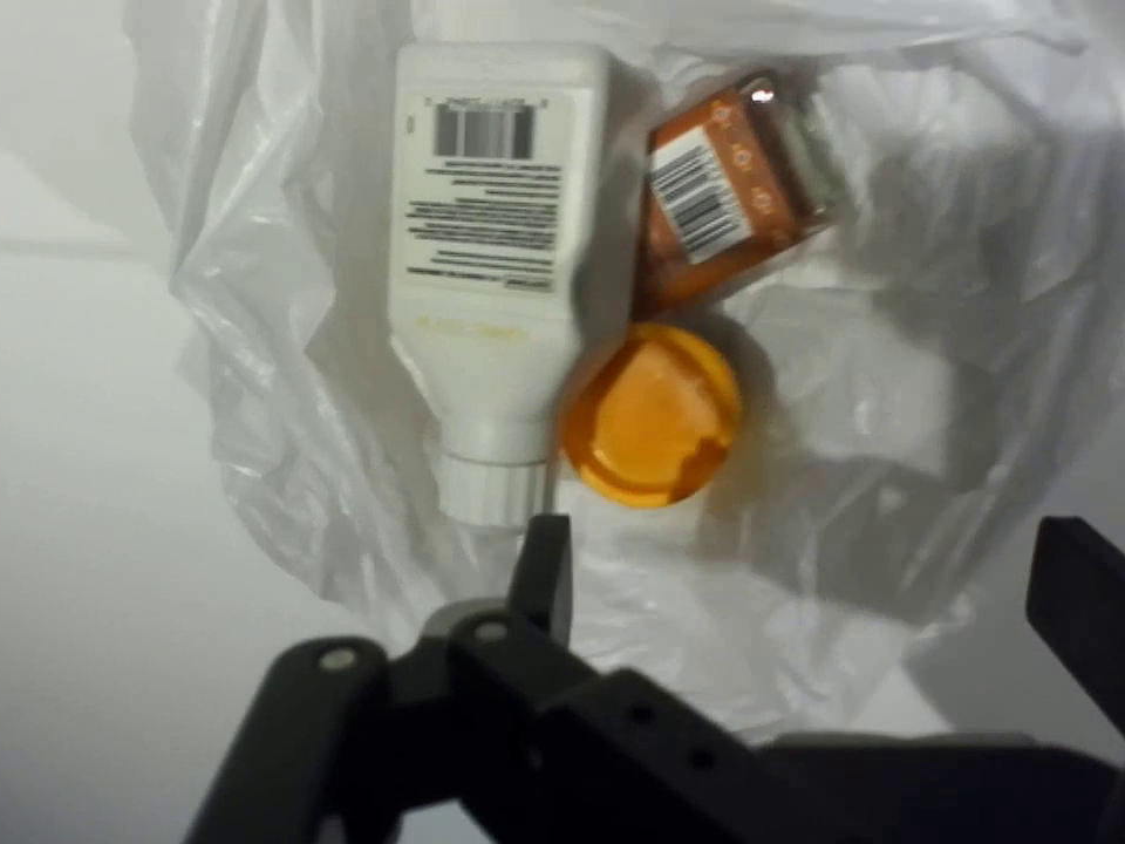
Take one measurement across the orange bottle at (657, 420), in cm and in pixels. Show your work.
True span ≈ 6.0 cm
Edges: (601, 495), (714, 347)
Span in the image = √((714 - 601)² + (495 - 347)²) = 186 px
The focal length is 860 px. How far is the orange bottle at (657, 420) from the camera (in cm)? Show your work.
Depth = focal length × true span / span in the image = 860 × 6.0 / 186 = 27.7 cm
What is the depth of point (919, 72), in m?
0.23
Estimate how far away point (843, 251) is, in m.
0.26
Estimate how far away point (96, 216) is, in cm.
31.6
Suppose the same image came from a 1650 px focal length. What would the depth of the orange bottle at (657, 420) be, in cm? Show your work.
Depth = focal length × true span / span in the image = 1650 × 6.0 / 186 = 53.2 cm
